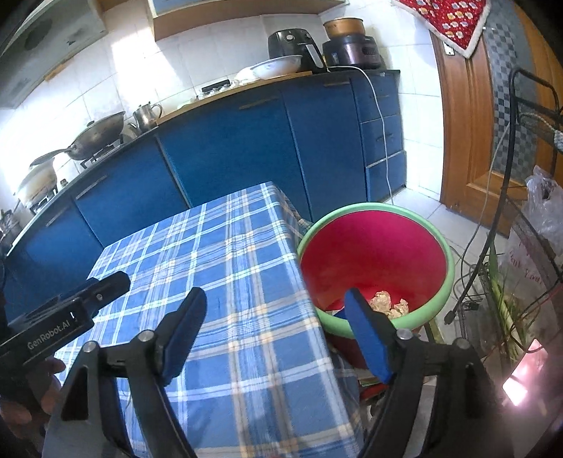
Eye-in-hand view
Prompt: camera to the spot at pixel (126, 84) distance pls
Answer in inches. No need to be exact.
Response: ~29 in

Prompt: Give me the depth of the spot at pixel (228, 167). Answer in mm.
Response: ~748 mm

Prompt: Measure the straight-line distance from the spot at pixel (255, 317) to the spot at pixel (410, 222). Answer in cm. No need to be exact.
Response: ~29 cm

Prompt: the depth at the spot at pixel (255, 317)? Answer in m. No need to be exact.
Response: ~0.23 m

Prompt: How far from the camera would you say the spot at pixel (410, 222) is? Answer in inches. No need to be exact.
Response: ~13 in

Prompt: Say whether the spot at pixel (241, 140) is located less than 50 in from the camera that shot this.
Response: Yes

